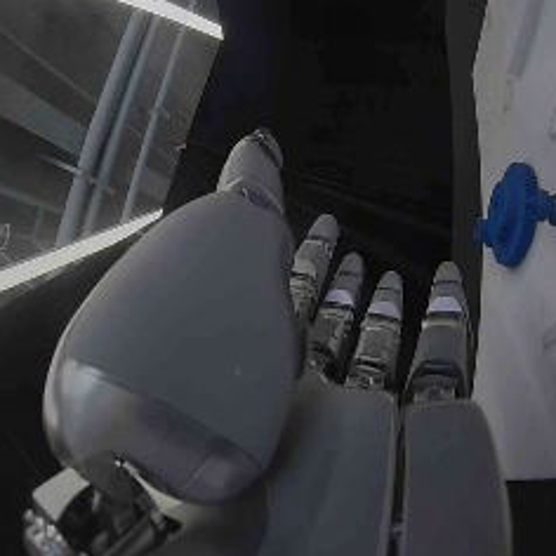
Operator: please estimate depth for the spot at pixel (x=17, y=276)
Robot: ~1257 millimeters
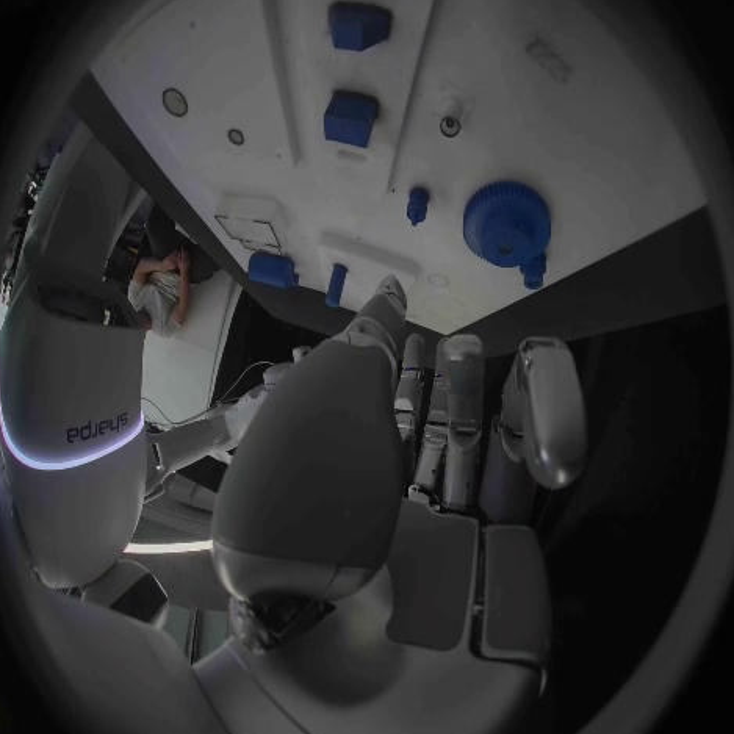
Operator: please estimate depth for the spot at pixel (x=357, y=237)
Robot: ~180 millimeters
